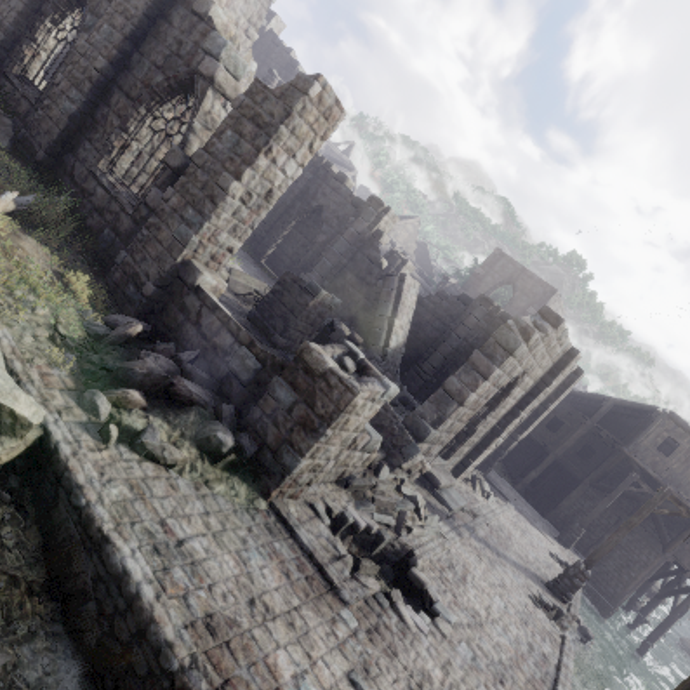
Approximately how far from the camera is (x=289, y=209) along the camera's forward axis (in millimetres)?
27663

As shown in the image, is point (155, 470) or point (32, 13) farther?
point (32, 13)

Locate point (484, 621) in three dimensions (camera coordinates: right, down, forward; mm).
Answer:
(2876, 5803, 12005)

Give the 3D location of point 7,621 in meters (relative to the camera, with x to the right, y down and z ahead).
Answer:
(-3.34, 2.72, 5.30)

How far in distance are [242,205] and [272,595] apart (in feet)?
23.7

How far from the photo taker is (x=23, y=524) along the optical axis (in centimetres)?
598

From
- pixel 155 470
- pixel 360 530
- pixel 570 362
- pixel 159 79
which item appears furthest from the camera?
pixel 570 362

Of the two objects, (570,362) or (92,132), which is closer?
(92,132)

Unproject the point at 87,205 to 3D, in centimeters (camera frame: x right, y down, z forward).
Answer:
(-602, -324, 1252)

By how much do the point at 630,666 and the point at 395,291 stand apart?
65.1 ft

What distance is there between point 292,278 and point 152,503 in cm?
944

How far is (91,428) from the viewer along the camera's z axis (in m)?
7.27

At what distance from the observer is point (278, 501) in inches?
367

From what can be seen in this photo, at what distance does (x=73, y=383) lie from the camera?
25.7 ft

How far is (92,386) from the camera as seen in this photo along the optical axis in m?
8.03

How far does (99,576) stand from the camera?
5.70 meters

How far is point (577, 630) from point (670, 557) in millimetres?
11820

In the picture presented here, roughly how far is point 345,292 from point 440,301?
235 inches

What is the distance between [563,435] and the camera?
36.3 meters

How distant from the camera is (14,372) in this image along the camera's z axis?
269 inches

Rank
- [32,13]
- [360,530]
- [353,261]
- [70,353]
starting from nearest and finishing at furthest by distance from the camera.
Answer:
[70,353], [360,530], [32,13], [353,261]

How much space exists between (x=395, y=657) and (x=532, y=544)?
52.3 ft

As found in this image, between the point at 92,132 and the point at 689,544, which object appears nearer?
the point at 92,132
